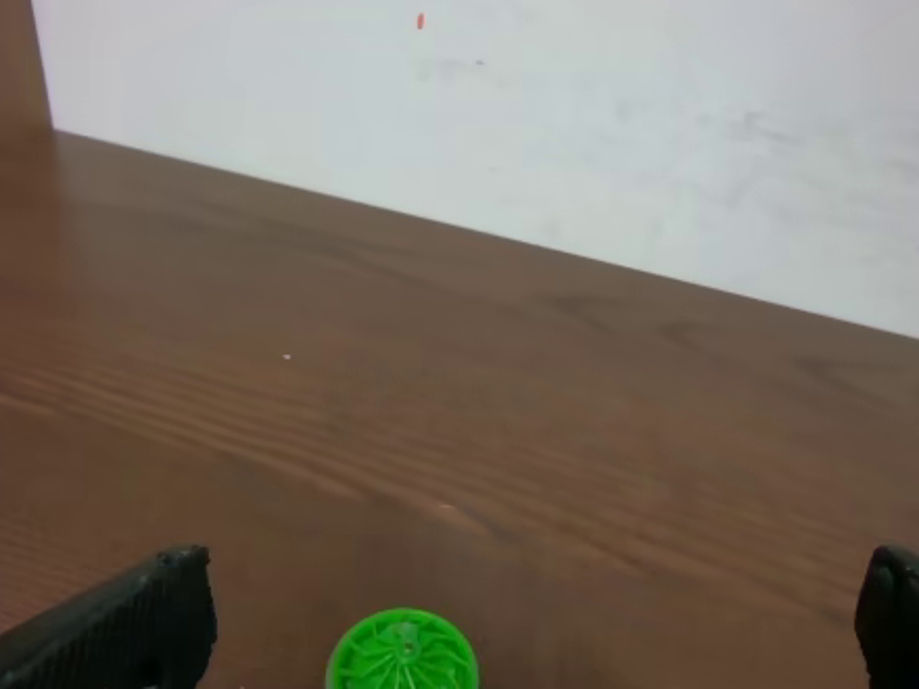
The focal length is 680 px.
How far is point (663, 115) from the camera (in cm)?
53.2
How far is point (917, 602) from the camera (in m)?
0.083
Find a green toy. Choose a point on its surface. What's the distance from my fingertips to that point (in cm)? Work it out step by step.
Where the fingertips would meet: at (521, 583), depth ≈ 9.5 cm
Green toy: at (404, 673), depth ≈ 22.6 cm
Ahead = object depth - fingertip depth = 22.6 - 9.5 = 13.1 cm
Right of the fingertips ≈ -4.1 cm
Down from the fingertips ≈ 7.7 cm
Total distance = √(ahead² + right² + down²) = √(13.1² + (-4.1)² + 7.7²) = 15.7 cm
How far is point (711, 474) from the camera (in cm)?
39.2
